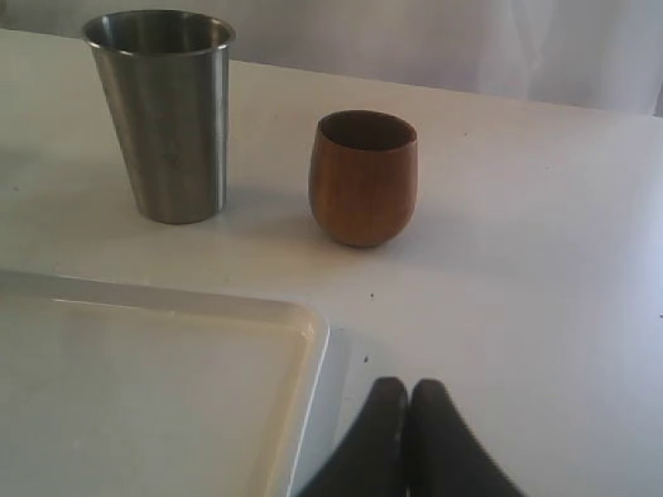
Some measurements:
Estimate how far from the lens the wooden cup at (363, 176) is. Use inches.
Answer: 16in
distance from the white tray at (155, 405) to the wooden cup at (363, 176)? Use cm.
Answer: 18cm
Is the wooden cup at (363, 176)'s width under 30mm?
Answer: no
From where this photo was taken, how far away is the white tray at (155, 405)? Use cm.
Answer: 31cm
